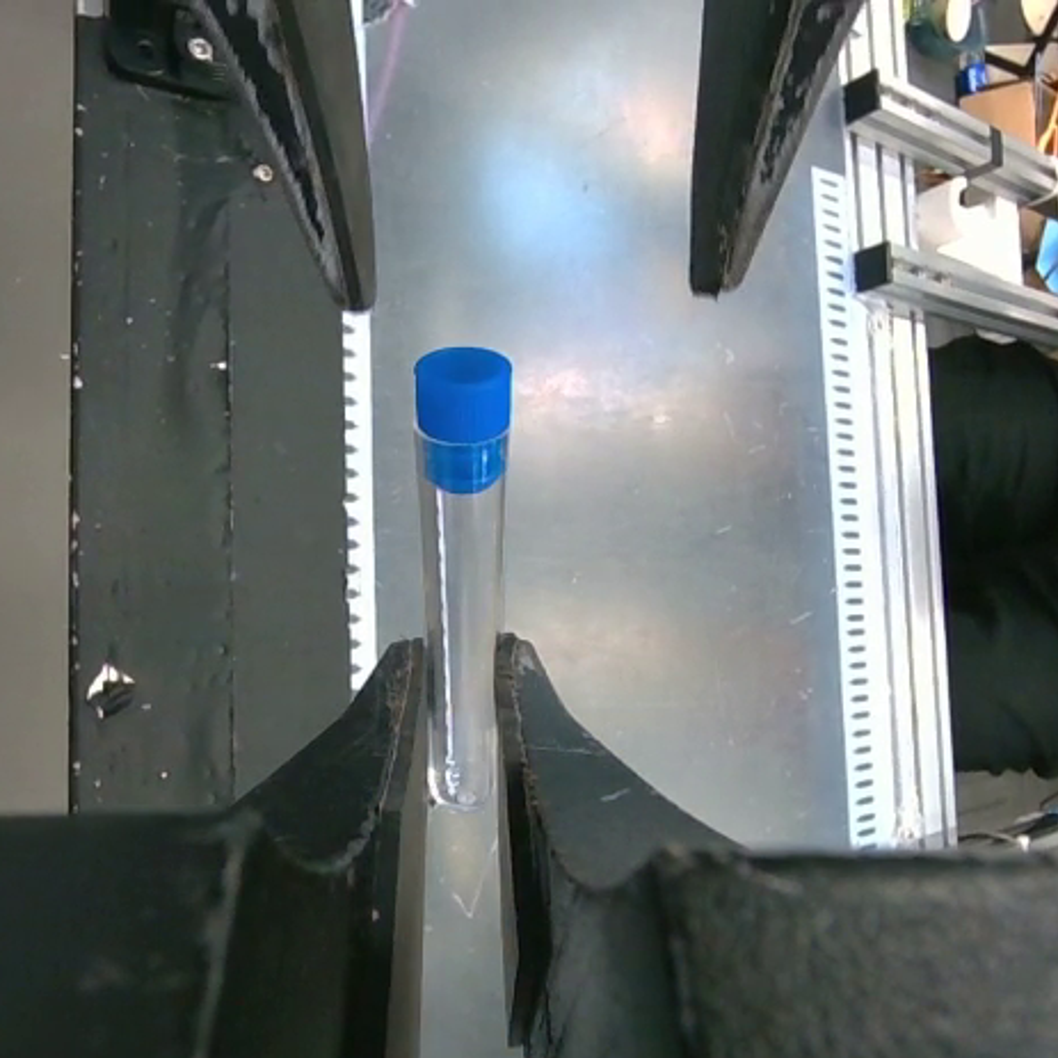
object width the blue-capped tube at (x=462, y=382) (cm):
1.1
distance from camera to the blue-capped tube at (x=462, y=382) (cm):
11.2
